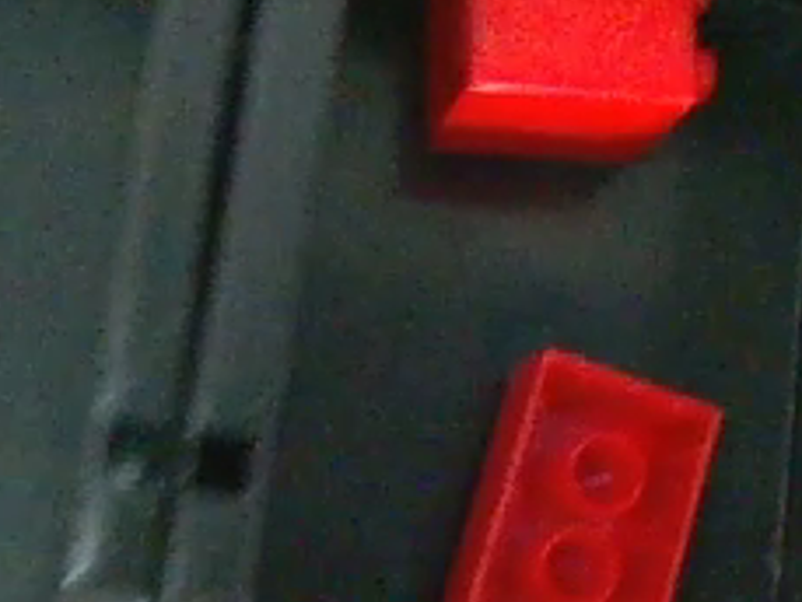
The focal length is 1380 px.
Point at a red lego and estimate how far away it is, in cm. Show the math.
Pixel: (576, 544)
Opposite edges: (480, 490), (685, 552)
Apparent size = √((685 − 480)² + (552 − 490)²) = 214 px
Physical size ≈ 3.5 cm
Distance from the camera = focal length × physical size ÷ apparent size = 1380 × 3.5 ÷ 214 = 22.6 cm
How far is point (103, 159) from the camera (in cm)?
23.0
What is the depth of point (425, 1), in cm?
24.7
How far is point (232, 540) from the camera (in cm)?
15.2
